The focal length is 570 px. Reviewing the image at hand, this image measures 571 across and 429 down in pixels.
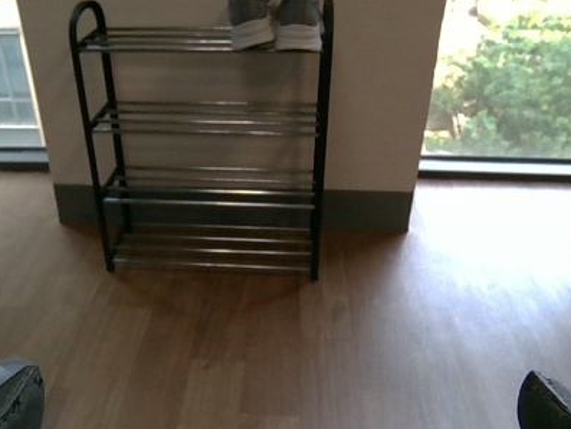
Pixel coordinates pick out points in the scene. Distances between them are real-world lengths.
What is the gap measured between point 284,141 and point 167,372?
62.9 cm

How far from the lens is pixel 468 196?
164.5 cm

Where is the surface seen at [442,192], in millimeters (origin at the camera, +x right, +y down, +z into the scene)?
(438, -60, 1667)

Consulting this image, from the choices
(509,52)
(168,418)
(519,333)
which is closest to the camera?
(168,418)

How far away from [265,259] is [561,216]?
811 mm

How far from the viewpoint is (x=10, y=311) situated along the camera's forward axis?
1.105 metres

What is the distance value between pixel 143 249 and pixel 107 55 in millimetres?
447

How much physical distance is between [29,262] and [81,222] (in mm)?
203

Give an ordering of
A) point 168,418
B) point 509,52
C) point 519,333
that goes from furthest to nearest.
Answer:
point 509,52, point 519,333, point 168,418

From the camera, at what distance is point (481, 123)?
71.65 inches

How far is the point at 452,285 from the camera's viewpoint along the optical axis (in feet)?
4.118

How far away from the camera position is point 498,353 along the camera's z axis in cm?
106.7

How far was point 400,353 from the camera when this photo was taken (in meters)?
1.053

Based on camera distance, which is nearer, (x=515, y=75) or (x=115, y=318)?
(x=115, y=318)

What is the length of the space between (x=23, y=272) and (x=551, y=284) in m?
1.158

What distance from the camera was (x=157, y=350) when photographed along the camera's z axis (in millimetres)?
1026

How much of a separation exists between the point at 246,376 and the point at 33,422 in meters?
0.930

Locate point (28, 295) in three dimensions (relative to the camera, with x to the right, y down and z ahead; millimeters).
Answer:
(-541, 170, 1151)

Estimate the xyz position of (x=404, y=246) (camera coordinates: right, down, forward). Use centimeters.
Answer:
(28.2, 7.9, 139.4)

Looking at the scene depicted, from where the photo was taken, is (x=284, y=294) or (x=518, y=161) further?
(x=518, y=161)

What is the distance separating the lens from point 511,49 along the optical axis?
1727 mm

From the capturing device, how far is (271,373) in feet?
3.249
